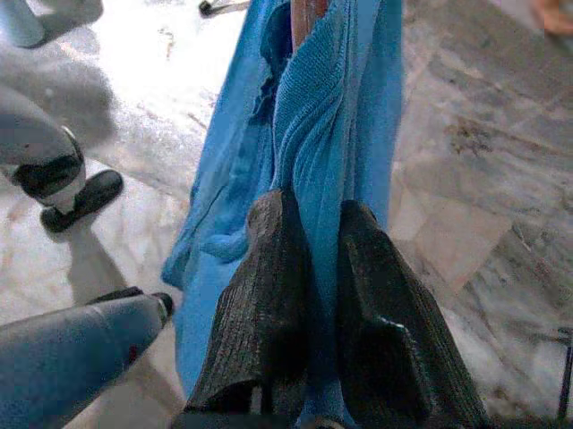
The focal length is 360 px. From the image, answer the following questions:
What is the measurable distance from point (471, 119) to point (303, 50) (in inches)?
48.27

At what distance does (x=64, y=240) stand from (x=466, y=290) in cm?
101.9

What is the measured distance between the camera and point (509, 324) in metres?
1.020

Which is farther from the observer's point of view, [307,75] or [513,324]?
[513,324]

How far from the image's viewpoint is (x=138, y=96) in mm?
893

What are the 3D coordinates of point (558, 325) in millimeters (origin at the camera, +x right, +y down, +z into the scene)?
(795, 338, 1063)

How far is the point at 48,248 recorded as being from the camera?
772mm

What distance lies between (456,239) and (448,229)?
0.037 m

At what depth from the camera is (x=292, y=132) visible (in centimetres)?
9.1

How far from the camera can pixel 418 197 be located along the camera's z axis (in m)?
1.028

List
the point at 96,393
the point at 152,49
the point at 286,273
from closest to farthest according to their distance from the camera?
the point at 286,273 < the point at 96,393 < the point at 152,49

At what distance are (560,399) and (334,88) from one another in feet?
4.297

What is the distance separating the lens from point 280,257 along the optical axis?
0.217 feet

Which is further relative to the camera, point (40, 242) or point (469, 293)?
point (469, 293)

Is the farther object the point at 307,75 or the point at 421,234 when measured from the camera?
the point at 421,234

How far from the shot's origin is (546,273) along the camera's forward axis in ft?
3.583

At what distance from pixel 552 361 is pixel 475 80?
880 millimetres

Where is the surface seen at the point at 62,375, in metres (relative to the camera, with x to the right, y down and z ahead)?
(-0.176, 0.129, 0.283)

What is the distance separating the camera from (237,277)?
0.217 ft

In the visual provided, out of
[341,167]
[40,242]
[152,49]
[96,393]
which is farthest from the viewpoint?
[152,49]

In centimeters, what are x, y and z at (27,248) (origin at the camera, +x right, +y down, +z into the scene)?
(-54.8, 8.1, 76.3)

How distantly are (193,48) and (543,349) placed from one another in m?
1.278

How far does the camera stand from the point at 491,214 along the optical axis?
3.556ft
